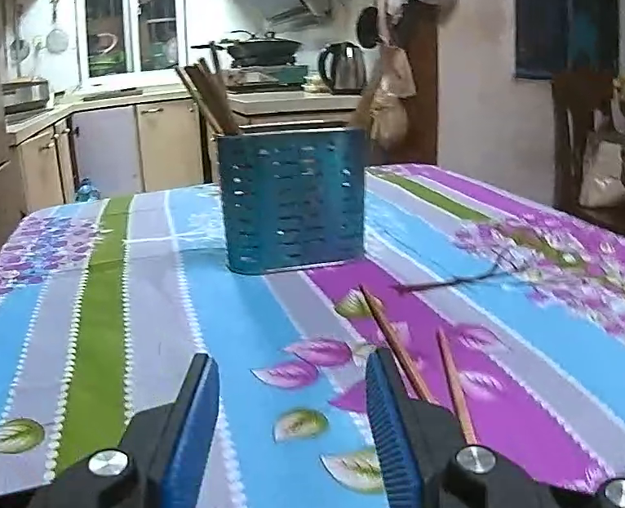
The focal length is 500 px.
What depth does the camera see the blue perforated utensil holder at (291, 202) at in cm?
Approximately 48.5 cm.

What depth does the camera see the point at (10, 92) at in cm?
Approximately 253.9 cm.

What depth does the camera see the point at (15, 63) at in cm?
Approximately 277.4 cm.

